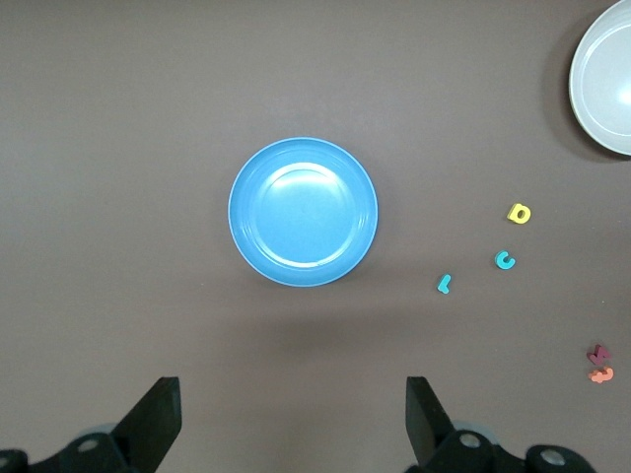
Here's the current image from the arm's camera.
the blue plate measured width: 19.6 cm
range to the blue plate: 52.2 cm
